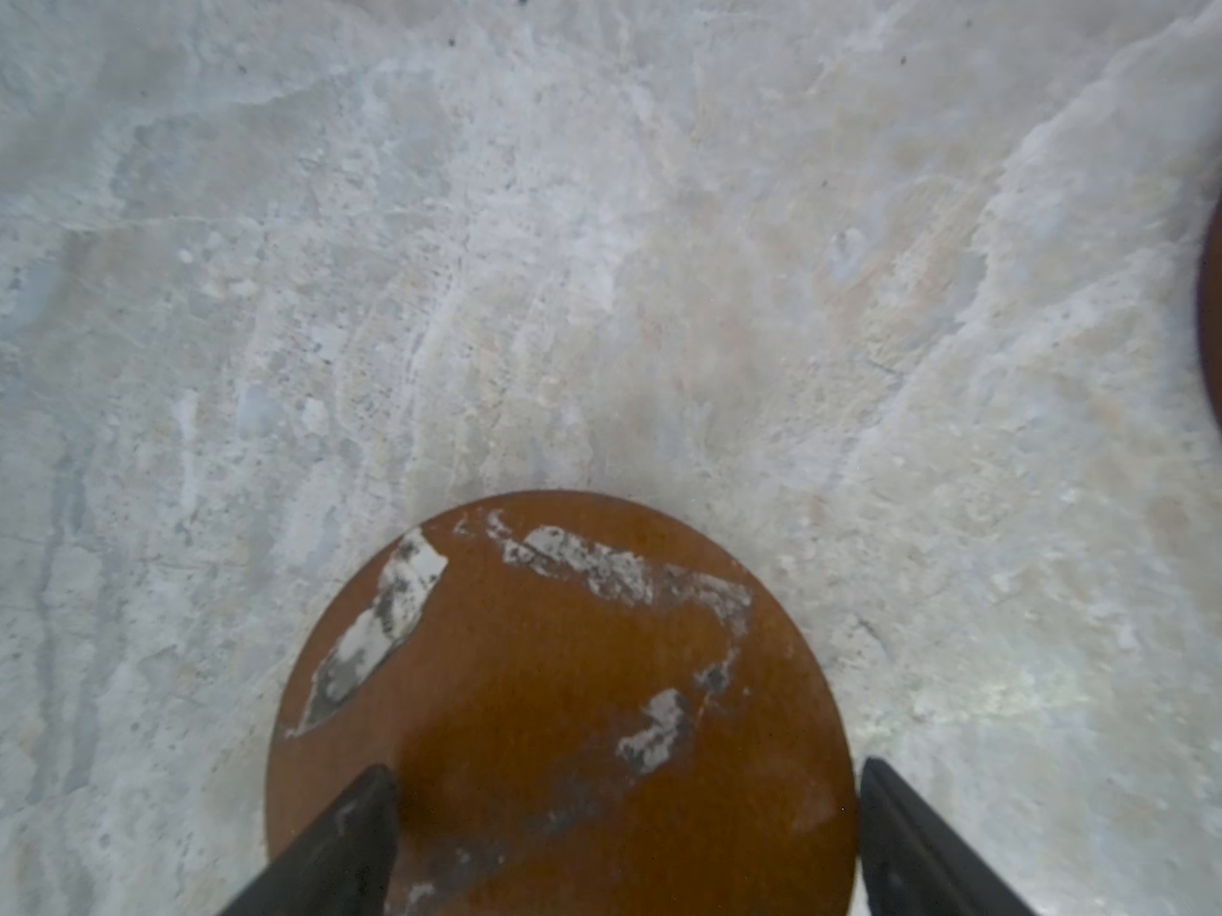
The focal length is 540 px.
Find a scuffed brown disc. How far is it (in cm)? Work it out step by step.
Location: (599, 716)
Endpoints: (277, 722), (840, 722)
Span in the image = 840 − 277 = 563 px
Real span ≈ 10.2 cm
Depth = focal length × real span / span in the image = 540 × 10.2 / 563 = 9.8 cm
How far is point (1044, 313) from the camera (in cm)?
10.5
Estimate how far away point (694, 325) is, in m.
0.110
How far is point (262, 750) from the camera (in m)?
0.112
